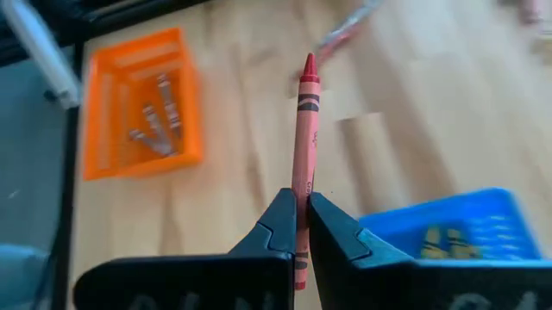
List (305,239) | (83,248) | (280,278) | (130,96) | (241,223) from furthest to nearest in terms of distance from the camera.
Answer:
(130,96) > (83,248) > (241,223) > (305,239) > (280,278)

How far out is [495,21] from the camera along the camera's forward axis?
0.957 feet

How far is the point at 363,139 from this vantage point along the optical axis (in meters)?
0.283

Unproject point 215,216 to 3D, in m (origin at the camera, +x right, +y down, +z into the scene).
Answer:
(-0.067, 0.064, 0.289)

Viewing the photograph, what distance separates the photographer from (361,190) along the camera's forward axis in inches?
10.58

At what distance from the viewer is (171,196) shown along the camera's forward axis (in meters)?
0.305

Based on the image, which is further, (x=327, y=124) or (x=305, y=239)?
(x=327, y=124)

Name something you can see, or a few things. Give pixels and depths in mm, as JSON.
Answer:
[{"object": "red crayon", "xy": [303, 129], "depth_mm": 102}]

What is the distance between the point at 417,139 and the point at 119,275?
0.285 metres

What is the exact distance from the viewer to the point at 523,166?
0.812 ft

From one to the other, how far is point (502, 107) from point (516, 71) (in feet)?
0.139

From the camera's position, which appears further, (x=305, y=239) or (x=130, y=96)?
(x=130, y=96)

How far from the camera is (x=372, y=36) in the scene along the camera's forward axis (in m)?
0.315

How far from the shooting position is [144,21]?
0.391 meters

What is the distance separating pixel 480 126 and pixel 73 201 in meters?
0.448

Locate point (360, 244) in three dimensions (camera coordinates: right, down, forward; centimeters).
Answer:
(1.9, 2.1, 6.6)

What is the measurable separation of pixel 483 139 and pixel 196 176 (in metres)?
0.289

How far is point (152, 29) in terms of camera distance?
0.384 meters
